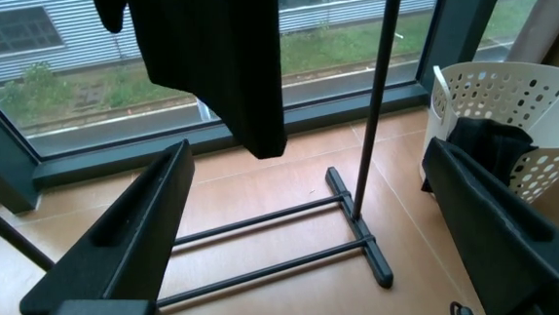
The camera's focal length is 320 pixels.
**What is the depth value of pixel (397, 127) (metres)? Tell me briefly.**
The z-distance from the camera to pixel (397, 127) is 1.149 metres.

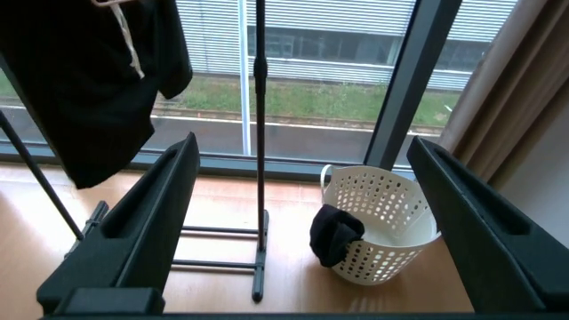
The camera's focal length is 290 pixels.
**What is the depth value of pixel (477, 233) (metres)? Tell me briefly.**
The z-distance from the camera to pixel (477, 233) is 0.130 metres.

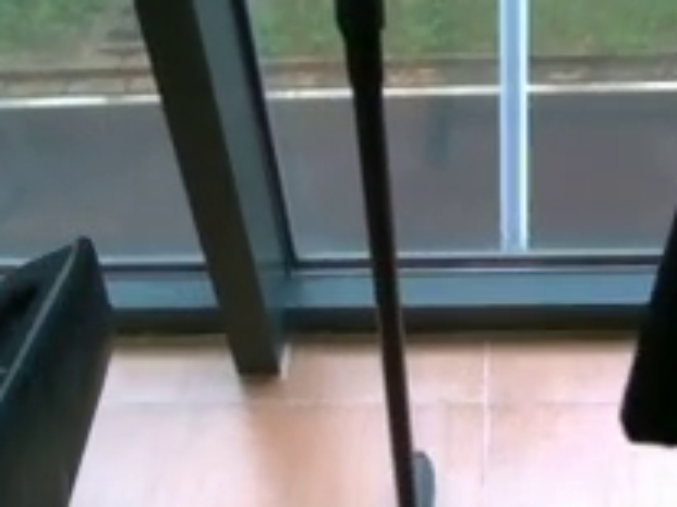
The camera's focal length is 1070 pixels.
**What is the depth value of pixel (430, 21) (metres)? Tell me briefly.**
The z-distance from the camera to pixel (430, 21) is 1.237 metres.

